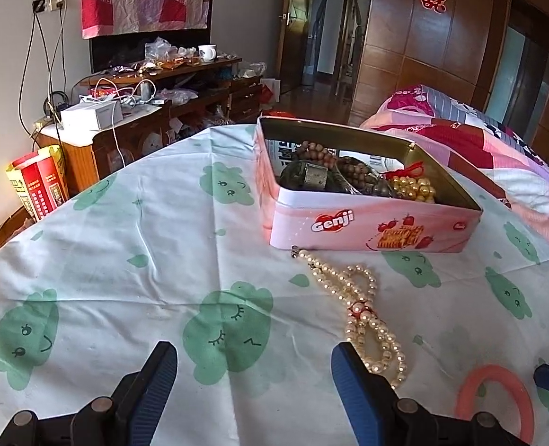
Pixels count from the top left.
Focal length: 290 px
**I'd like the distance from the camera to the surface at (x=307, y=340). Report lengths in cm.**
Approx. 14.8 centimetres.

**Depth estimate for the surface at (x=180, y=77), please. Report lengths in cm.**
Approx. 144.3 centimetres.

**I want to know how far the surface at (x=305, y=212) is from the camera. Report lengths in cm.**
Approx. 18.7 centimetres.

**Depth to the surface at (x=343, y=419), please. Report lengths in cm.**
Approx. 11.3 centimetres.

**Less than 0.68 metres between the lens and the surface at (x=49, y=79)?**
No.

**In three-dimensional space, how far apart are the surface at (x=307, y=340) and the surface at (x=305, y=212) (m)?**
Approx. 0.080 metres.

